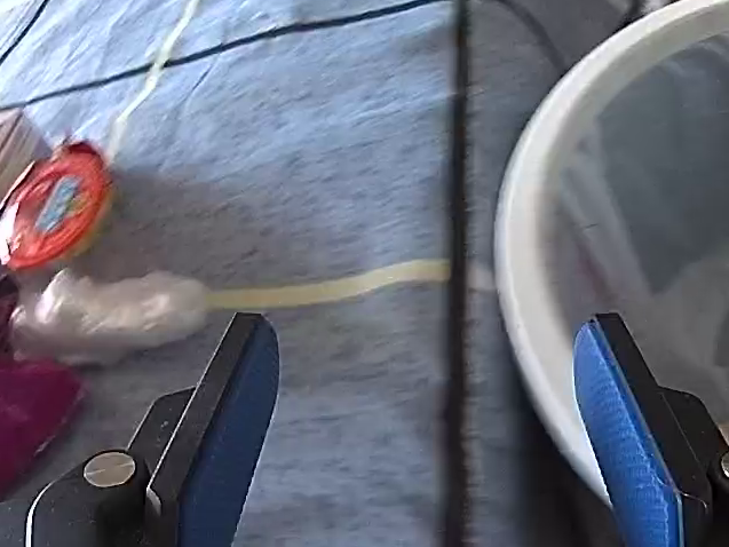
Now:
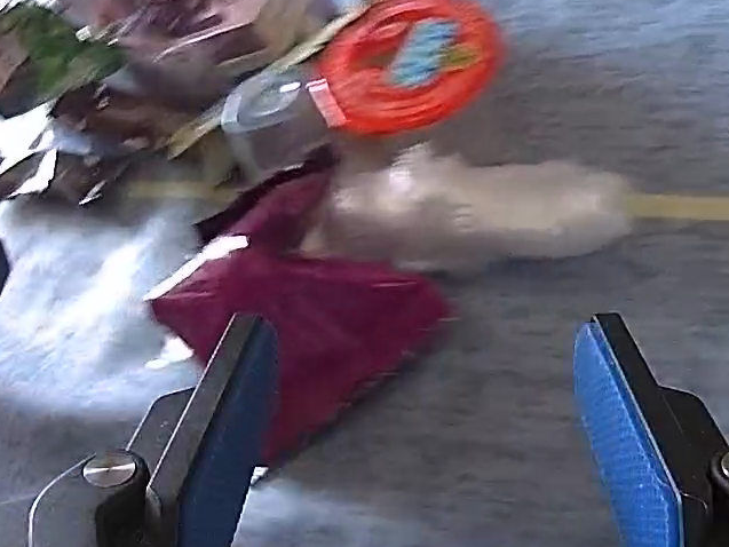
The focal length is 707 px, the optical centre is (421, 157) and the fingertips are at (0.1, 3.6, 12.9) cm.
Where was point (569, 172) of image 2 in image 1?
[162, 281]
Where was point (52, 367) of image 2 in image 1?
out of view
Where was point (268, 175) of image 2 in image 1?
out of view
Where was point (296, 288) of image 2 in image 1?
out of view
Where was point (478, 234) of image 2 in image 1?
[99, 333]
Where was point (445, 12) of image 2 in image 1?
[76, 169]
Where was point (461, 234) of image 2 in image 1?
[88, 334]
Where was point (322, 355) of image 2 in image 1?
[13, 428]
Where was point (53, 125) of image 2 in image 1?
out of view
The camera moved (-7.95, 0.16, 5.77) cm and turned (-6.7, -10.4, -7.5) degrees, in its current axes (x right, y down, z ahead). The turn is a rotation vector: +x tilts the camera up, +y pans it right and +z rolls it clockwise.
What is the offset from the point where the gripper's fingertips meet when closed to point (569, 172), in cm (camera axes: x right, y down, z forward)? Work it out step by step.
Match in image 1: (162, 281)
Lens distortion: too large to triangulate
Estimated depth ≈ 16.1 cm
Right of the camera = (x − centre x) × depth / focal length = (569 − 421) × 16.1 / 707 = 3.4 cm
Down from the camera = (y − centre y) × depth / focal length = (172 − 157) × 16.1 / 707 = 0.3 cm
From the fingertips = (right, down, depth) − fingertips = (3.4, 0.3, 16.1) − (0.1, 3.6, 12.9) = (3.3, -3.3, 3.2) cm
Would the fingertips close on that exact spot? no
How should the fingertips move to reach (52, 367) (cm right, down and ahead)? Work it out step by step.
Match in image 1: out of view, so can't triangulate
Estimated depth ≈ 18.7 cm
Right of the camera ≈ -11.3 cm
Down from the camera ≈ 6.4 cm
From the fingertips = (right, down, depth) − fingertips = (-11.3, 6.4, 18.7) − (0.1, 3.6, 12.9) = (-11.4, 2.8, 5.8) cm
Would the fingertips close on that exact spot? no
